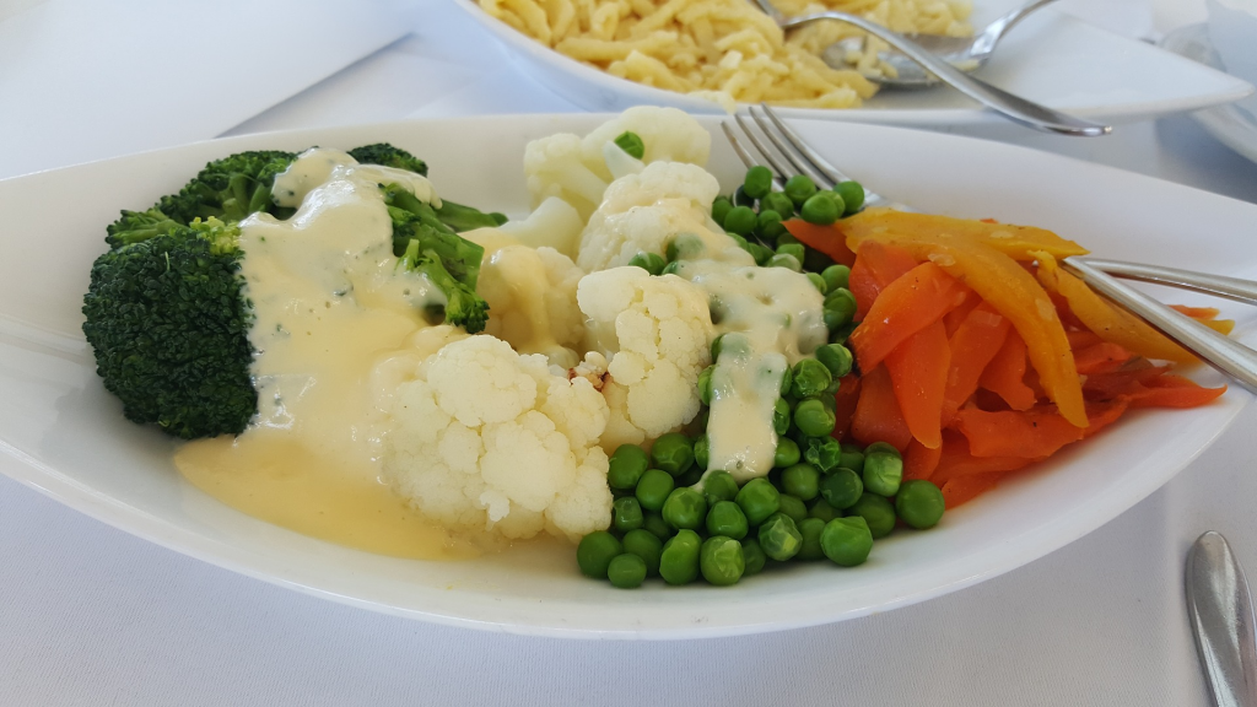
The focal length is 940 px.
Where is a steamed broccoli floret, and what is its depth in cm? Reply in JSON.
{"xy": [173, 329], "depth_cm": 22.4}
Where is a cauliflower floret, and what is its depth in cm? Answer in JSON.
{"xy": [500, 444], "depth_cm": 22.8}
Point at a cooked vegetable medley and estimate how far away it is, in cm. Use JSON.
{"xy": [611, 346], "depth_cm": 26.0}
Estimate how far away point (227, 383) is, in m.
0.227
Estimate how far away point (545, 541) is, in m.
0.235
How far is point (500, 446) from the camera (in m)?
0.228
